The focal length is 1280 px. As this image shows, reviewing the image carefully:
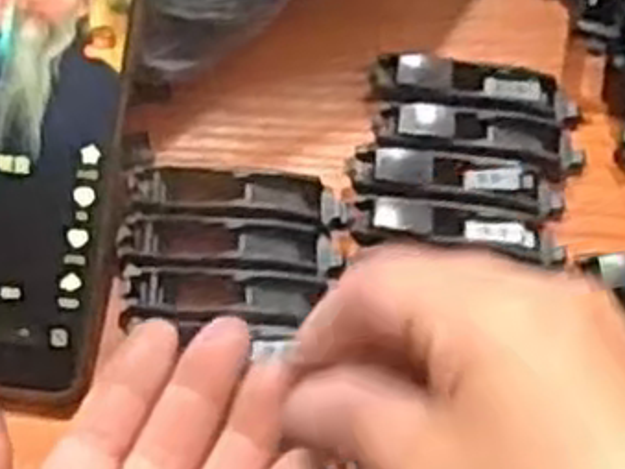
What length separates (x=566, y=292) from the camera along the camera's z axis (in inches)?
11.59

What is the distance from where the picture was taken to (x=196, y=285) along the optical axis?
17.13 inches

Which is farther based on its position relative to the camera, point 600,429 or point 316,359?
point 316,359

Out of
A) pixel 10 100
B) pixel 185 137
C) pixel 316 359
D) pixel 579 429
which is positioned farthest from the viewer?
pixel 185 137

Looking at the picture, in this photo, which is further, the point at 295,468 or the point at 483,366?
the point at 295,468

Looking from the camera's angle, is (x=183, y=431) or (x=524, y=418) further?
(x=183, y=431)

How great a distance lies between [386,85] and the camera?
461mm

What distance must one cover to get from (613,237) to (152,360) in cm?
18.8

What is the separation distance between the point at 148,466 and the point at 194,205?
0.118m

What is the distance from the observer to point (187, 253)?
436mm

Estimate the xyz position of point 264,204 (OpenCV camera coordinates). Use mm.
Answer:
(-16, -10, 440)

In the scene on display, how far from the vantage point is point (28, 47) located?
1.339ft

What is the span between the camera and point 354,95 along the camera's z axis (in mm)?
475

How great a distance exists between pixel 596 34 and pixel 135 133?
0.553 ft

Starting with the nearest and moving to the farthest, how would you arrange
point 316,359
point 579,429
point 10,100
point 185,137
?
point 579,429 < point 316,359 < point 10,100 < point 185,137

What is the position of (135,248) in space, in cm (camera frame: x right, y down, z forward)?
(-6.0, 0.5, 43.1)

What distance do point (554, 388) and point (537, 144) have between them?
0.631 feet

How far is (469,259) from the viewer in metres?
0.302

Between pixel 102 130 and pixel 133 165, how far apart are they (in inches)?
1.31

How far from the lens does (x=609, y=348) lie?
0.948 feet

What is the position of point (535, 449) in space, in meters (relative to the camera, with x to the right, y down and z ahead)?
(0.047, 0.045, 0.277)

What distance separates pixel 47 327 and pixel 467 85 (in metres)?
0.173

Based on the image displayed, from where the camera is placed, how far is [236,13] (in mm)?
442
